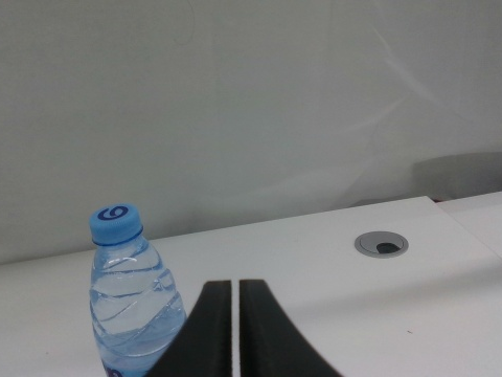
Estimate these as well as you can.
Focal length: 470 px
Q1. If the arm swaps the places of the small grey round grommet seen at (378, 244) and the bottle seen at (138, 313), which way does the bottle seen at (138, 313) travel in the image, right or left?
A1. Right.

Q2. Scanning this photo from top to bottom, which do you reach first, the bottle seen at (138, 313) or the blue cap seen at (114, 221)?
A2. The blue cap.

Q3. If the bottle seen at (138, 313) got shoved toward the small grey round grommet seen at (378, 244), would it move to the right from the camera's view?
A3. Yes.

